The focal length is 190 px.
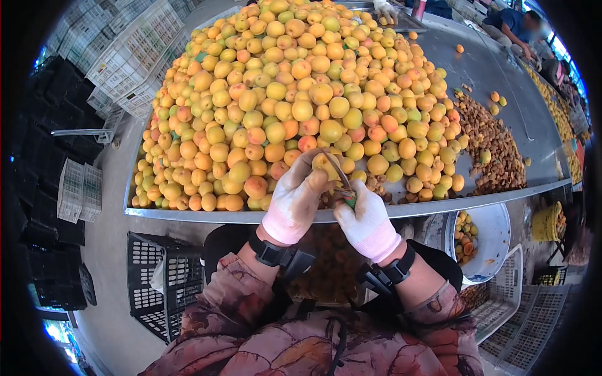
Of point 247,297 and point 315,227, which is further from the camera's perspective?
point 315,227

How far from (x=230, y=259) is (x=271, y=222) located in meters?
0.097

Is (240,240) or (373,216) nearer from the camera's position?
(373,216)

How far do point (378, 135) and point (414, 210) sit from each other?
0.578ft

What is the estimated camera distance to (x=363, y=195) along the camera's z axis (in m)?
0.254

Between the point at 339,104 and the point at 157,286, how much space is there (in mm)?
883

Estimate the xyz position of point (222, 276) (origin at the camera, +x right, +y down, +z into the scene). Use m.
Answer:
(-0.126, 0.142, 0.256)

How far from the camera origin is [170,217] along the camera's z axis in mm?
403

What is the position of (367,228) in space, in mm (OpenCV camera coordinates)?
(84, 58, 243)

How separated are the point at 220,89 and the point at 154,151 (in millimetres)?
320

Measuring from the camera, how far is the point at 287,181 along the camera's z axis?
0.901ft

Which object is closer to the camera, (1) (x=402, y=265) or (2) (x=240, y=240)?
(1) (x=402, y=265)

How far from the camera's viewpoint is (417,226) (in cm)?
71.9

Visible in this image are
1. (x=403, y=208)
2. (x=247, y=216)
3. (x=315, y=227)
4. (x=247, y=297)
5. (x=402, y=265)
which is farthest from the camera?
(x=315, y=227)

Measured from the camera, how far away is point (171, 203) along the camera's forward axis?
427 millimetres

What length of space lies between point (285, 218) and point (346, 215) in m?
0.082

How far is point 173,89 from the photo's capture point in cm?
41.5

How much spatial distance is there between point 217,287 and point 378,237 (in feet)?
0.845

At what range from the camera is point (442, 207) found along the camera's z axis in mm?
333

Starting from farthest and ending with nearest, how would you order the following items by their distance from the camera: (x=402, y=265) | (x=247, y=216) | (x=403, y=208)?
(x=247, y=216)
(x=403, y=208)
(x=402, y=265)

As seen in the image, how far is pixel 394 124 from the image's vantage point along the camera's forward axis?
36.0 centimetres

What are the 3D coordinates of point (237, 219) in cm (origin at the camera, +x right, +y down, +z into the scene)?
(-14.1, 7.3, 38.3)

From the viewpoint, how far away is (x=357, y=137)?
0.410m
